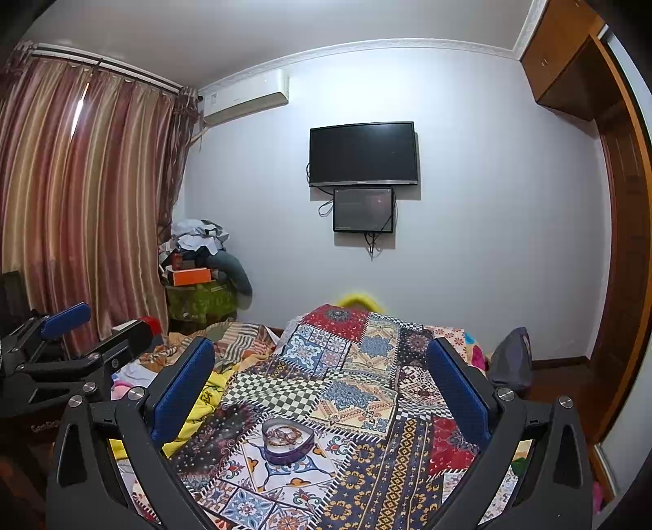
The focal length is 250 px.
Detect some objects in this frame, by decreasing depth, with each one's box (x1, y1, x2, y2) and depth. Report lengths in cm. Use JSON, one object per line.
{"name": "clothes pile", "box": [159, 219, 252, 296], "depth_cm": 169.6}
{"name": "orange box", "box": [172, 268, 212, 286], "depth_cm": 160.9}
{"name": "white air conditioner", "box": [202, 69, 289, 126], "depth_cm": 156.6}
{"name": "small black monitor", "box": [333, 188, 394, 234], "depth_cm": 155.7}
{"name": "black flat-screen television", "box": [309, 122, 418, 186], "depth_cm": 145.1}
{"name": "patchwork blanket", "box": [139, 321, 273, 373], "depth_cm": 124.1}
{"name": "gray bag", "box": [487, 327, 532, 397], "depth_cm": 114.1}
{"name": "yellow cloth", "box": [110, 365, 238, 460], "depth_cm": 60.2}
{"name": "patchwork blanket", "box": [171, 305, 484, 530], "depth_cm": 36.9}

